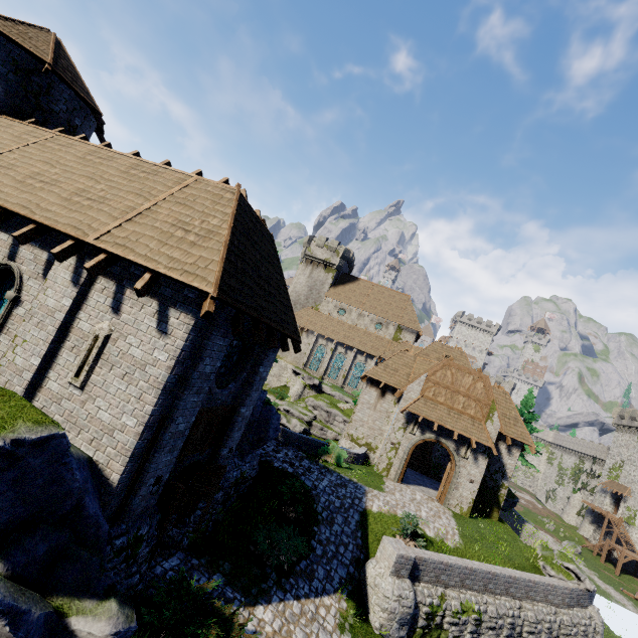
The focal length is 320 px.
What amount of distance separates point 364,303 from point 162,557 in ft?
141

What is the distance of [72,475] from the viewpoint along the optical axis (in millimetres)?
5173

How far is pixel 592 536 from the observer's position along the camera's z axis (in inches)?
2062

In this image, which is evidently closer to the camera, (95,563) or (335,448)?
(95,563)

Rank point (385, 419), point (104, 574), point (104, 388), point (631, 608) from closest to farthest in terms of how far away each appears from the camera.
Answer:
point (104, 574)
point (104, 388)
point (385, 419)
point (631, 608)

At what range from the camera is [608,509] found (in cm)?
5207

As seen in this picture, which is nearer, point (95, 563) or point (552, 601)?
point (95, 563)

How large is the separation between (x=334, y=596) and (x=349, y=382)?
109 ft

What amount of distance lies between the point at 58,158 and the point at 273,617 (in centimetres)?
1524

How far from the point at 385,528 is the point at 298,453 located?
6045 millimetres

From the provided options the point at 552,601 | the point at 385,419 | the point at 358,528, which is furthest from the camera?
the point at 385,419

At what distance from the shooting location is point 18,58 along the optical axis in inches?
482

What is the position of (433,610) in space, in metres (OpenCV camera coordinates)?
(4.53, 11.55, 12.71)

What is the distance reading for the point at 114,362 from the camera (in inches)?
283

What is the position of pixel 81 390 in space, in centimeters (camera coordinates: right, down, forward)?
(-532, 161, 720)

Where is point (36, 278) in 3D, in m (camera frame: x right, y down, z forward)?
(-7.08, -1.02, 8.09)

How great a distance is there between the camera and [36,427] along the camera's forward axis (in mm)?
4524

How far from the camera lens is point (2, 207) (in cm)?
804

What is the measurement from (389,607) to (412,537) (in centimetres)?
368

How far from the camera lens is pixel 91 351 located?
24.0ft

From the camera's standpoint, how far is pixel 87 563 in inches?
207

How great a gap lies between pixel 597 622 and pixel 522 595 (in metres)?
6.50

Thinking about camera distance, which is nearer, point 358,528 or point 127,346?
point 127,346
